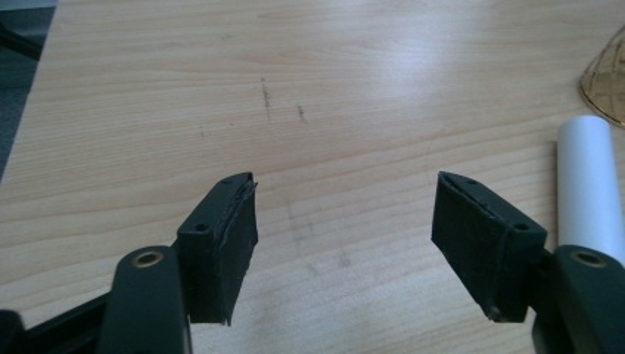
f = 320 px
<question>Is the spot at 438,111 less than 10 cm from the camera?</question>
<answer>No</answer>
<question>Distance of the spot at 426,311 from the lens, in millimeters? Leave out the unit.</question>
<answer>145</answer>
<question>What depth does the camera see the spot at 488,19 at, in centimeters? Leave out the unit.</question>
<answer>28.4</answer>
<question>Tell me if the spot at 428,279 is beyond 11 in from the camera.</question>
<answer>No</answer>
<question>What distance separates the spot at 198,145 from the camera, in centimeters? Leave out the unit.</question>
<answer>19.2</answer>
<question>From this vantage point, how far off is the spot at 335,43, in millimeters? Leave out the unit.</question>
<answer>254</answer>
